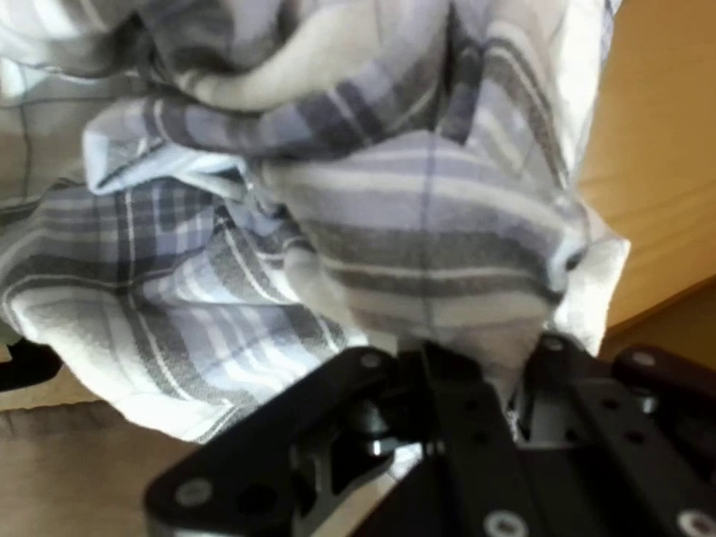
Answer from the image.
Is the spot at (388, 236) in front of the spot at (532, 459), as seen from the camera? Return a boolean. false
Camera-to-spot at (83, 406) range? 417 mm
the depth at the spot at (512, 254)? 137 mm
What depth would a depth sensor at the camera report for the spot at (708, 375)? 113 mm
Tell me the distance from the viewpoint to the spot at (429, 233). 138 mm
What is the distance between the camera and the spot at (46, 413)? 405 mm
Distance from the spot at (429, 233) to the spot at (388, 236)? 10 mm
